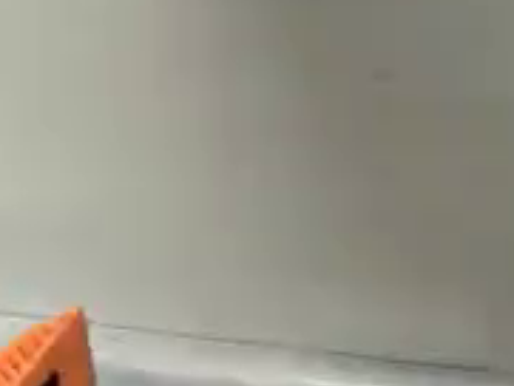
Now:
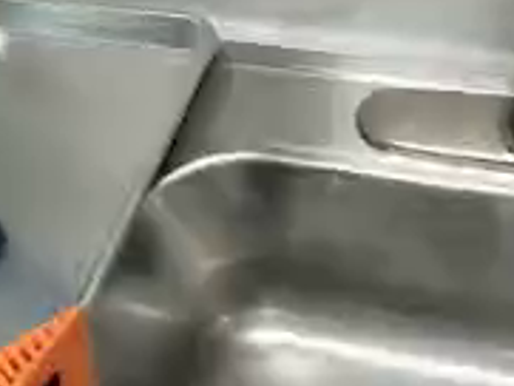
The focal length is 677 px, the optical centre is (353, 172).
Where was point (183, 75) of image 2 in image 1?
out of view
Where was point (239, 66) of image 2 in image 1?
out of view
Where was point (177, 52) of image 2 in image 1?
out of view
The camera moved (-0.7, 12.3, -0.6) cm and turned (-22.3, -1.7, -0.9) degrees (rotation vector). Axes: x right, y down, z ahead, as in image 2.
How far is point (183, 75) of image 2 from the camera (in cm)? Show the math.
In image 1: out of view, so can't triangulate
Depth ≈ 51.1 cm
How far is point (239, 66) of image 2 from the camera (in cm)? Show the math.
In image 1: out of view, so can't triangulate
Depth ≈ 51.7 cm
